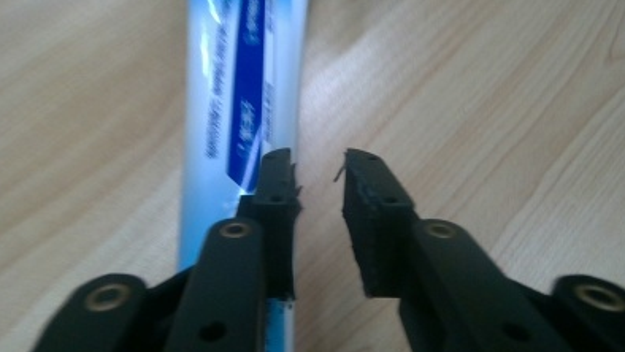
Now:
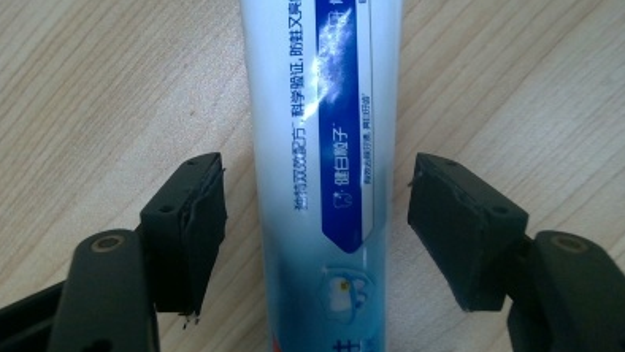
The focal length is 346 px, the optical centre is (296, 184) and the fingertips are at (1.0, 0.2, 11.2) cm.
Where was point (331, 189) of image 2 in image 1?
[236, 140]
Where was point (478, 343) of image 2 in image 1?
[395, 338]
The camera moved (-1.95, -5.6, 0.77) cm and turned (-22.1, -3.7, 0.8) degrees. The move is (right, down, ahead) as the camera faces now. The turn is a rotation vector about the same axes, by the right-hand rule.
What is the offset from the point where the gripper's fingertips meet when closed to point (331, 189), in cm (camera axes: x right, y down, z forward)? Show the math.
In image 1: (236, 140)
Lens distortion: small
With the camera's turn undone = (236, 140) rotated by (22.1, 3.7, -0.8) degrees = (251, -8)
Disparity in y = -8 − 189 = -197 px
Pixels from centre = -8 − 184 = -192 px
Depth = (focal length × move down − pixels from centre × move ahead) / disparity = (346 × (-5.6) − (-192) × 0.77) / (-197) = (-1937.6 − (-147.84)) / (-197) = -1789.76 / (-197) = 9.1 cm
Right of the camera = (x − centre x) × depth / focal length = (331 − 296) × 9.1 / 346 = 0.9 cm
Down from the camera = (y − centre y) × depth / focal length = (189 − 184) × 9.1 / 346 = 0.1 cm
From the fingertips = (right, down, depth) − fingertips = (0.9, 0.1, 9.1) − (1.0, 0.2, 11.2) = (-0.1, -0.1, -2.1) cm
Between the fingers? yes
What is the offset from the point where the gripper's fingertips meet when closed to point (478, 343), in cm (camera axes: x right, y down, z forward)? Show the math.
In image 1: (395, 338)
Lens distortion: small
With the camera's turn undone = (395, 338) rotated by (22.1, 3.7, -0.8) degrees = (411, 195)
Disparity in y = 195 − 343 = -148 px
Pixels from centre = 195 − 184 = 11 px
Depth = (focal length × move down − pixels from centre × move ahead) / disparity = (346 × (-5.6) − 11 × 0.77) / (-148) = (-1937.6 − 8.47) / (-148) = -1946.07 / (-148) = 13.1 cm
Right of the camera = (x − centre x) × depth / focal length = (478 − 296) × 13.1 / 346 = 6.9 cm
Down from the camera = (y − centre y) × depth / focal length = (343 − 184) × 13.1 / 346 = 6.0 cm
From the fingertips = (right, down, depth) − fingertips = (6.9, 6.0, 13.1) − (1.0, 0.2, 11.2) = (5.9, 5.8, 1.9) cm
Between the fingers? no
